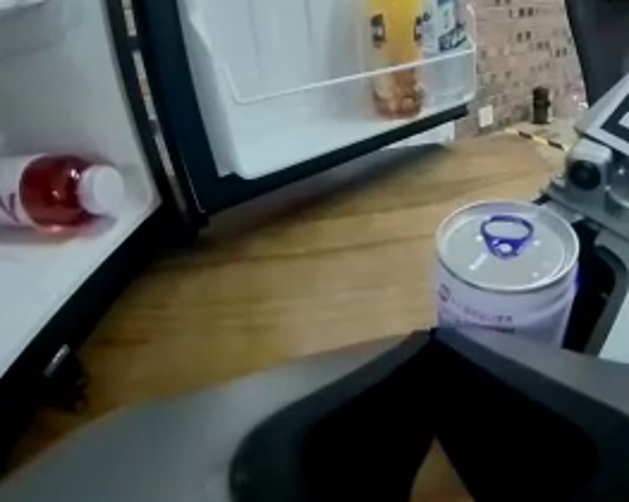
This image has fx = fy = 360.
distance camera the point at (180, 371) 308 millimeters
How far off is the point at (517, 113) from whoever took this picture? 1722 millimeters
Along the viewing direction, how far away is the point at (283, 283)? 365 millimeters
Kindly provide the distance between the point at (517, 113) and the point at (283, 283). 1957 millimeters
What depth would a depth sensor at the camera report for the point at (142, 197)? 395 millimeters
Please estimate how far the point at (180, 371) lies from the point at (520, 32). 2015 millimeters
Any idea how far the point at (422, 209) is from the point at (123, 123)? 339 millimeters
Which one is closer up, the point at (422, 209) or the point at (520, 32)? the point at (422, 209)
